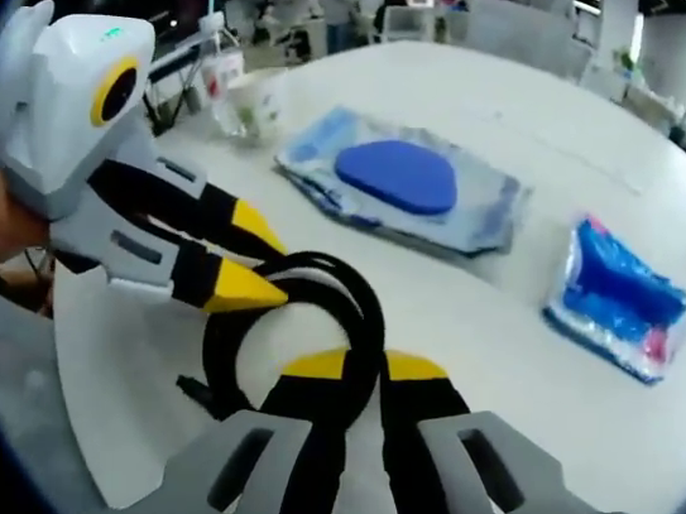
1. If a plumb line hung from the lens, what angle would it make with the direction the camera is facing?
37°
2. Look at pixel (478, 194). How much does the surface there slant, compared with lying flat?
8°
